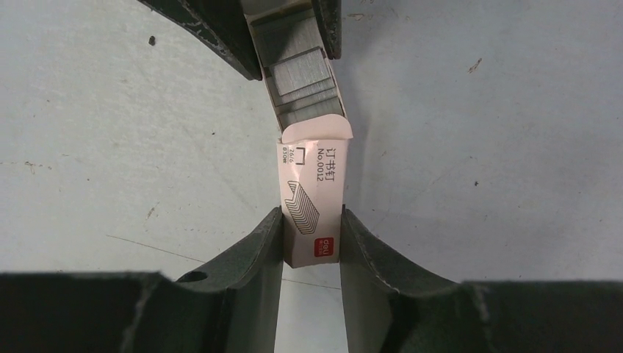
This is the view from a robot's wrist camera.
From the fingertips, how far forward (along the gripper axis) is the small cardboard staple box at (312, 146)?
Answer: 6 millimeters
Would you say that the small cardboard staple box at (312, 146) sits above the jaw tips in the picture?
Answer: Yes
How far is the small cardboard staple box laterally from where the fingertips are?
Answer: Right: 1 millimeter
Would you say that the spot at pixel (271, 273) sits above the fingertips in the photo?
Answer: No
